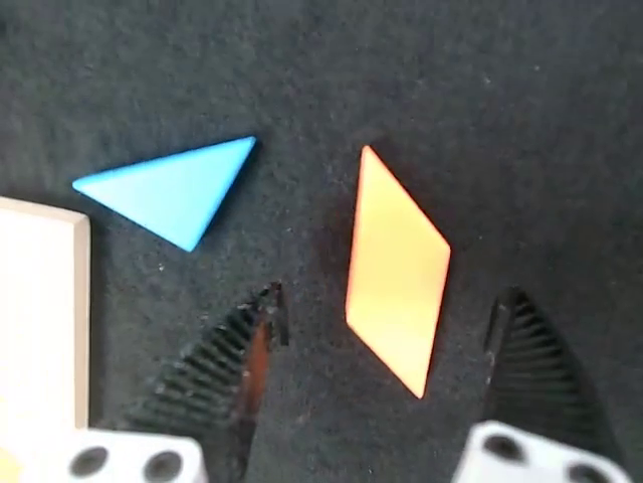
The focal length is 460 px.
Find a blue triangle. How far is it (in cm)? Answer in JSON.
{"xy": [172, 185], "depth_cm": 11.6}
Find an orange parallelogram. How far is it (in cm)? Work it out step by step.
Position in the image: (397, 270)
Opposite edges: (348, 267), (446, 277)
Span in pixels = √((446 − 348)² + (277 − 267)²) = 99 px
Real span ≈ 2.8 cm
Depth = focal length × real span ÷ span in pixels = 460 × 2.8 ÷ 99 = 13.0 cm
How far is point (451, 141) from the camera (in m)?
0.12
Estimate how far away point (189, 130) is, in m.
0.12
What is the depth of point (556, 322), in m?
0.14
